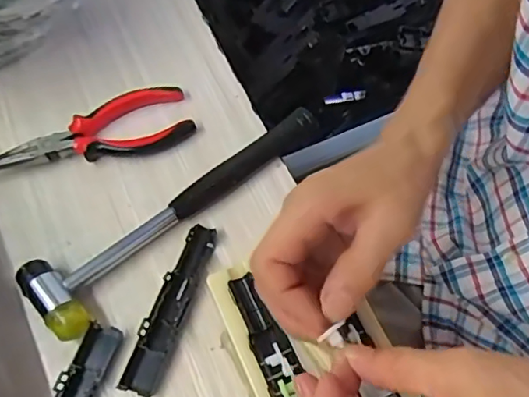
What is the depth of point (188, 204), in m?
0.37
